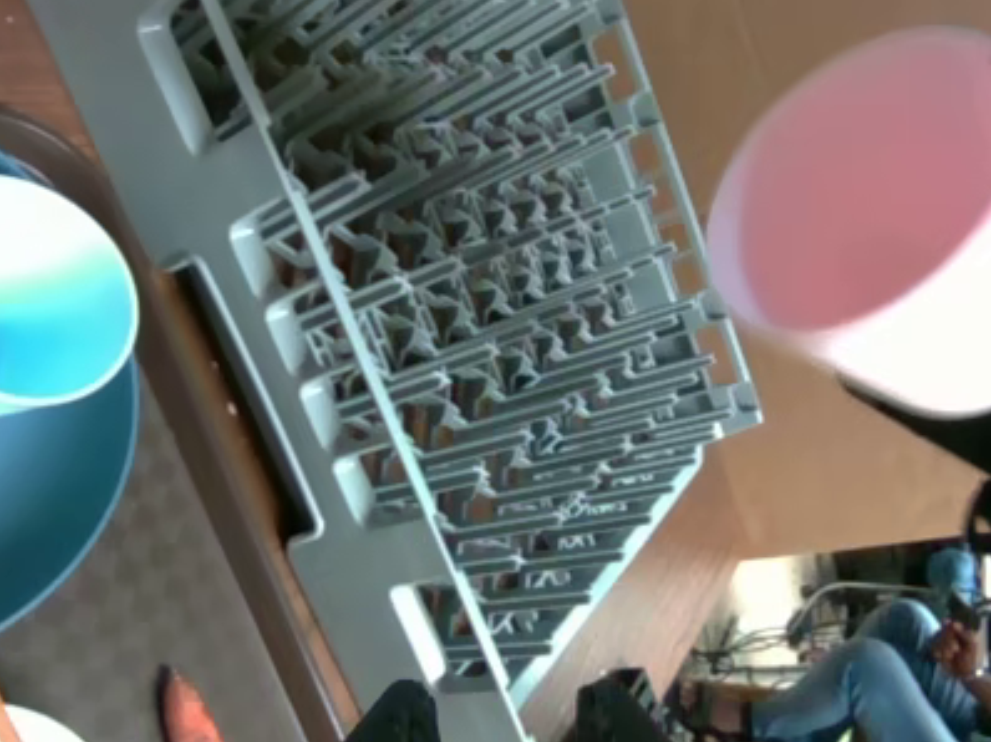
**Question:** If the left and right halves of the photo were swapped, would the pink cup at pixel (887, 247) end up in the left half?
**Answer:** Yes

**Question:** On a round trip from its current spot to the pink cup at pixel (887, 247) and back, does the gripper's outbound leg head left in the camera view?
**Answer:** No

